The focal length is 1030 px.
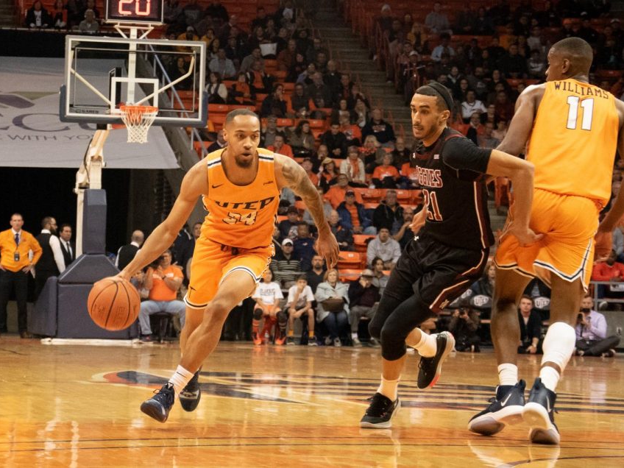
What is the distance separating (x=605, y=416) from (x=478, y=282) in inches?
343

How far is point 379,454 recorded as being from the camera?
4983 millimetres

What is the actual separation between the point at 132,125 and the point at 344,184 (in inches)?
216

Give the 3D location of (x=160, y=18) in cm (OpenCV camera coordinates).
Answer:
(-196, -278, 1325)

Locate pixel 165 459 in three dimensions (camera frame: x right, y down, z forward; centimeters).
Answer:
(-67, 102, 465)

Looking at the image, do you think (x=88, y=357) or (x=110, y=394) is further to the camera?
(x=88, y=357)

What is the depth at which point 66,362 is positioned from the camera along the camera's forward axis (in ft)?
35.4

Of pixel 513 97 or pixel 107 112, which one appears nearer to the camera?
pixel 107 112

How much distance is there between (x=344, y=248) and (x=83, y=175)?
4744 mm

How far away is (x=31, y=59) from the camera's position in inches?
758

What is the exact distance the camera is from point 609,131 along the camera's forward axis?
5746 mm

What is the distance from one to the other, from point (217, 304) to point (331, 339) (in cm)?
1033

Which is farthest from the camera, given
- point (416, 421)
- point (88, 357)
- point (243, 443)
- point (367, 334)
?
point (367, 334)

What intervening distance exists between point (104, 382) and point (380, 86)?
15.8 meters

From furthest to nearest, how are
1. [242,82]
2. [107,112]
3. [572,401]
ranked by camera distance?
[242,82] > [107,112] > [572,401]

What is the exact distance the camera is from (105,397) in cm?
727

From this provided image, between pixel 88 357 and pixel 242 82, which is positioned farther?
pixel 242 82

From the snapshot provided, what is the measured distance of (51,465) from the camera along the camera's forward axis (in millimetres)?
4394

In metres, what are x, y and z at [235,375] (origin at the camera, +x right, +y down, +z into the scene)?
(-0.72, 1.33, 9.64)

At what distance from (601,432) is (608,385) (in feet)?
13.9

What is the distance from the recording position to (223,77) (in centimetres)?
2085

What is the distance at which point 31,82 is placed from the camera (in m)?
18.7

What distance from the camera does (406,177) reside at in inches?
755
